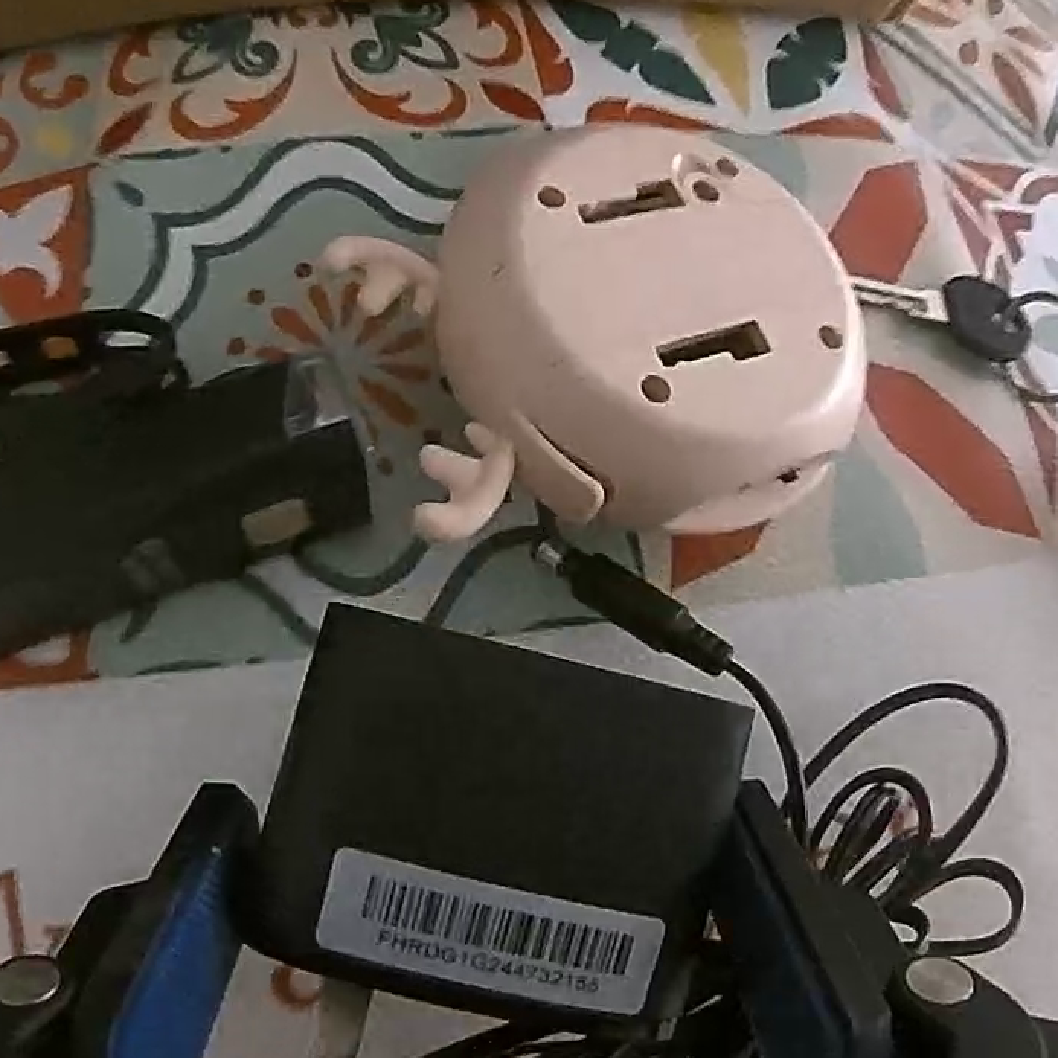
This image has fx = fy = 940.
Q1. Distance of the black camera-like gadget at x=128, y=482 from the lens? Measure in mm.
A1. 123 mm

Q2. Tell me if the black power adapter at x=493, y=825 would slide into a 120 mm opening without touching the sides.
A2. yep

Q3. What depth would a depth sensor at the camera report for the black power adapter at x=493, y=825? Measure in mm.
A3. 100 mm

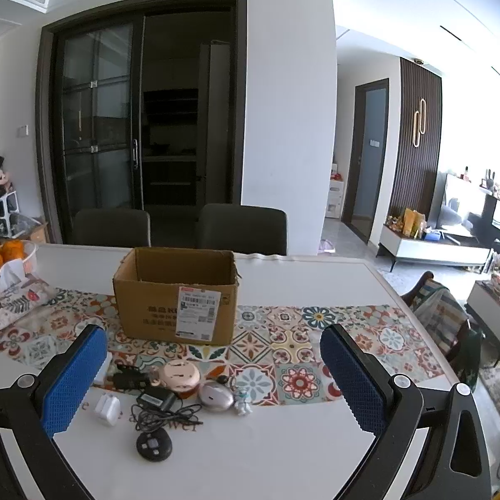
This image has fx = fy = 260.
Q4. Distance of the cardboard box from the lens? Measure in mm.
A4. 609 mm

Q5. Tell me if the cardboard box would slide into a 100 mm opening without touching the sides.
A5. nope

Q6. What depth would a depth sensor at the camera report for the grey mouse? Measure in mm.
A6. 377 mm

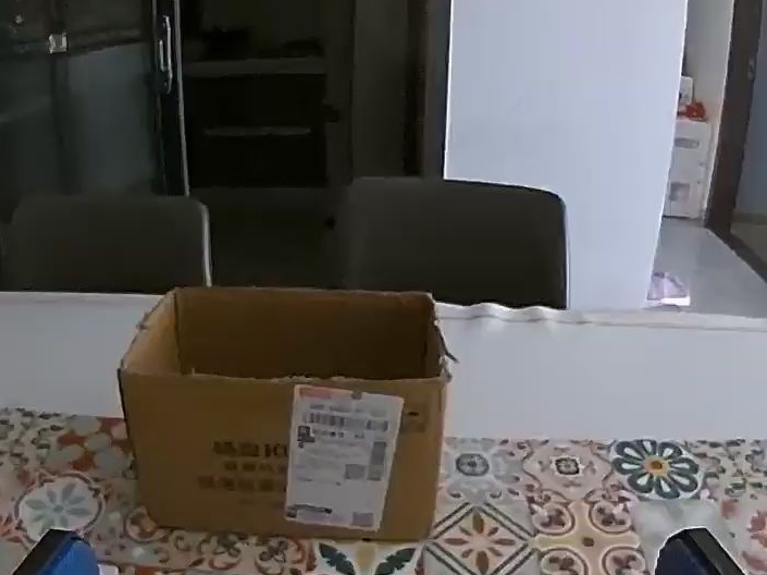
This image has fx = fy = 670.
Q7. Distance of the cardboard box at x=375, y=342 from the lens? Measure in mm.
A7. 593 mm

Q8. What depth would a depth sensor at the camera report for the patterned table runner? Measure in mm.
A8. 503 mm

